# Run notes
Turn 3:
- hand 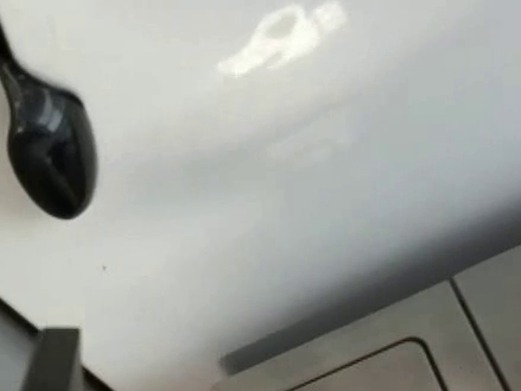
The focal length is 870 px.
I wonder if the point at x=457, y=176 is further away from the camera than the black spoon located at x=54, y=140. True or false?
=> True
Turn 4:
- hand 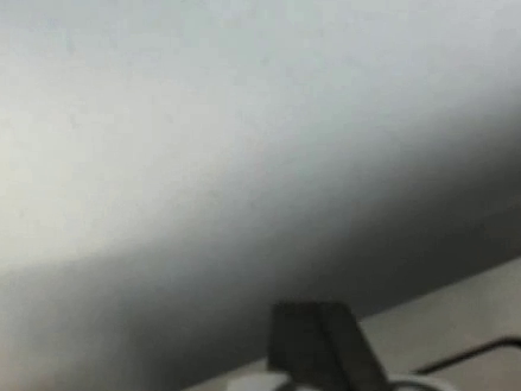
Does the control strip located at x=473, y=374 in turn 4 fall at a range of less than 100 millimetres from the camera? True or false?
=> False
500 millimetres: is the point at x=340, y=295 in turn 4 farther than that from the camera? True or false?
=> False
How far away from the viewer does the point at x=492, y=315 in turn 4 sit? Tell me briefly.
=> The camera is 176 millimetres from the point at x=492, y=315 in turn 4.
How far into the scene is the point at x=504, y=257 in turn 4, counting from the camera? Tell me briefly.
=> I'd say 215 millimetres.
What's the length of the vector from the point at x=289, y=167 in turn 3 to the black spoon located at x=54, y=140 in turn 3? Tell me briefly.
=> It comes to 82 millimetres.
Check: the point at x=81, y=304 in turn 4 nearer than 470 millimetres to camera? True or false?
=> True
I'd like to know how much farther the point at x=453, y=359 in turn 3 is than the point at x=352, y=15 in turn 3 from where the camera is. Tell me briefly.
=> I'd say 39 millimetres.
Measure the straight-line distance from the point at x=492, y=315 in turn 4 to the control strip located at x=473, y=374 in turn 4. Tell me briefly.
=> I get 14 millimetres.
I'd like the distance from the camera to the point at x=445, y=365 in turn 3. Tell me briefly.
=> It's about 298 millimetres away.
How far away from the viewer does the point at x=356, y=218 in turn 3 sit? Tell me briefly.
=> The camera is 317 millimetres from the point at x=356, y=218 in turn 3.
